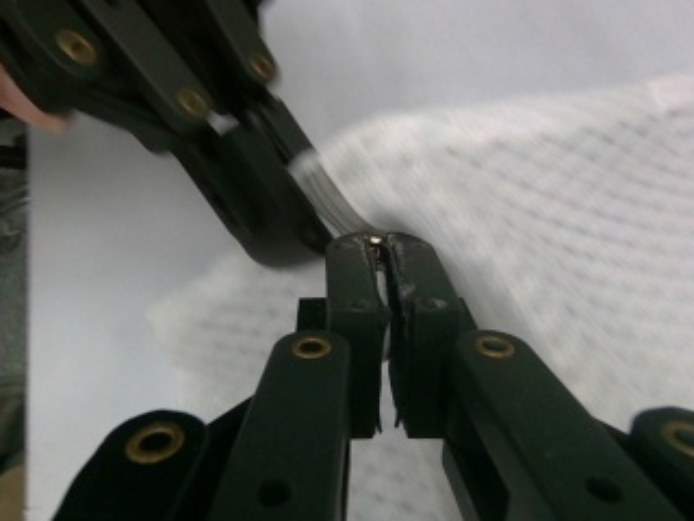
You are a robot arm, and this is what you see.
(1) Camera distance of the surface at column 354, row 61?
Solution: 19.3 cm
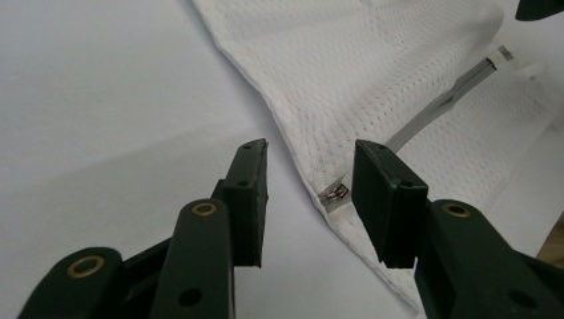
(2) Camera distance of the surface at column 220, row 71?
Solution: 16.9 cm
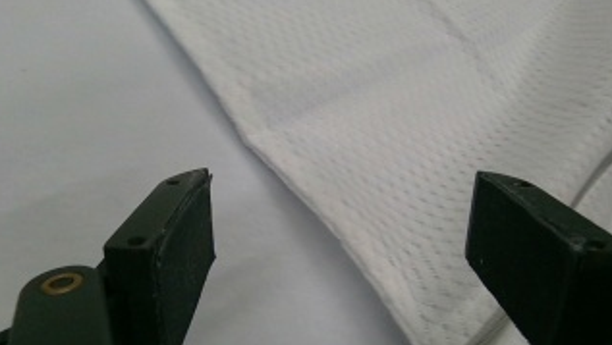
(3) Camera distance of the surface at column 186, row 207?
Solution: 8.4 cm
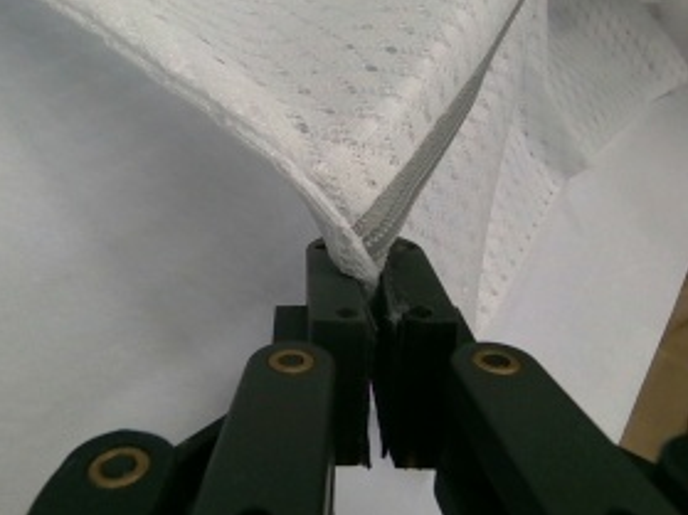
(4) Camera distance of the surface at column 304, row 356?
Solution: 7.5 cm
